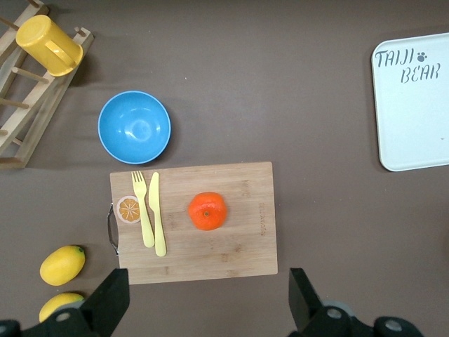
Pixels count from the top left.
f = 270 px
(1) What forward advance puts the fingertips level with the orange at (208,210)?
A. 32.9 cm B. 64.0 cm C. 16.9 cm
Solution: A
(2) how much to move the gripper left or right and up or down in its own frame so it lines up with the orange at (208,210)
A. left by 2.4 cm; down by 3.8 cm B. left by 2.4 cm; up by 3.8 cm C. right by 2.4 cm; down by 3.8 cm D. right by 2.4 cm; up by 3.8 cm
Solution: A
